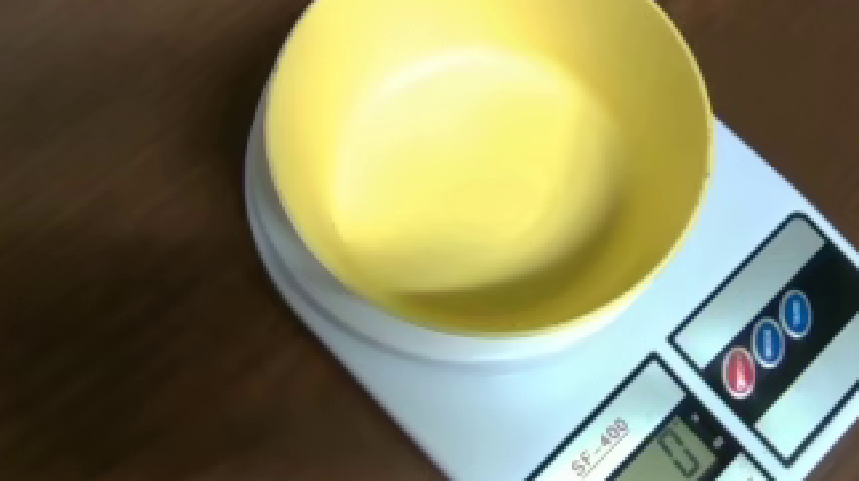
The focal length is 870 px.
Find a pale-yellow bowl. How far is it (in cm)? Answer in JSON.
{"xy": [488, 102], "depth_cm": 28.3}
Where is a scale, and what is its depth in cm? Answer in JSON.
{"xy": [628, 434], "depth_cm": 26.9}
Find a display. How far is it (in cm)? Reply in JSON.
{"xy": [671, 463], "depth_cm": 26.8}
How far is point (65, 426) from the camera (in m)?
0.28
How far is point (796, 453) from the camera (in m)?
0.28
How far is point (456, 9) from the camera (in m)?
0.27
